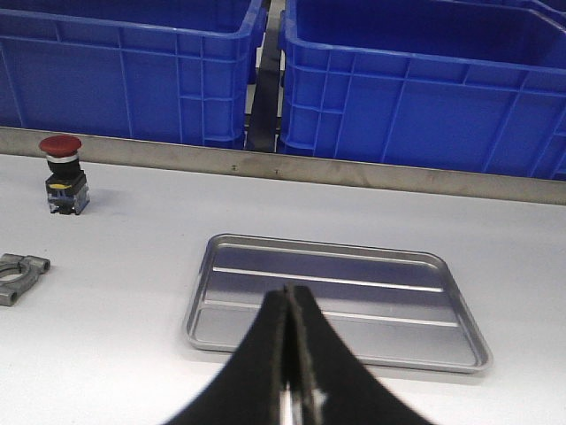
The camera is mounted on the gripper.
What is the depth gap between the gripper fingertips and the silver-grey metal tray located at <393, 303>, along the approach direction only? Measure in cm. Estimated 23.6 cm.
Left or right of the claw is the silver-grey metal tray located at <393, 303>? Hmm, right.
